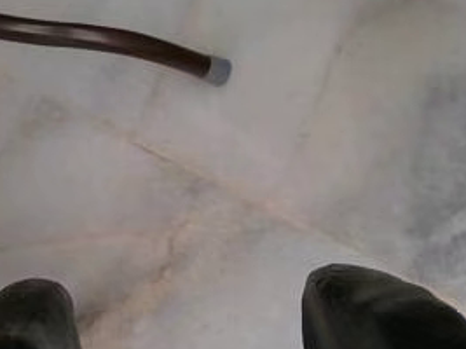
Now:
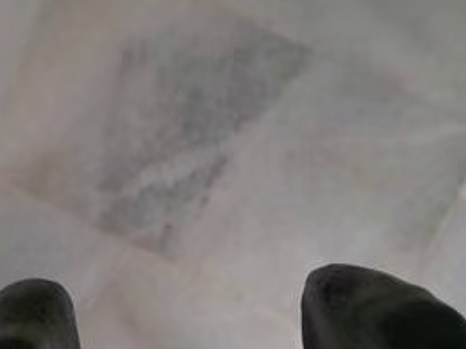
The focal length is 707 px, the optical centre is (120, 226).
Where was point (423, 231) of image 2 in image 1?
out of view
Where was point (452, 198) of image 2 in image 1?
out of view
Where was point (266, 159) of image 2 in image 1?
out of view
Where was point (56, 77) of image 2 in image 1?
[356, 113]
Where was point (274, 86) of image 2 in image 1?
out of view
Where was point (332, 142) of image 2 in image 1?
out of view
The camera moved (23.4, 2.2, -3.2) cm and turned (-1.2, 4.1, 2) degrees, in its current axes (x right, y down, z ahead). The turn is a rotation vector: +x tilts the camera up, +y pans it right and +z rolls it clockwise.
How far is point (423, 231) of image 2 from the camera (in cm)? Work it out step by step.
Match in image 1: out of view, so can't triangulate
Estimated depth ≈ 66.0 cm
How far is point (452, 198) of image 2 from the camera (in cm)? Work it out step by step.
Match in image 1: out of view, so can't triangulate
Estimated depth ≈ 66.1 cm
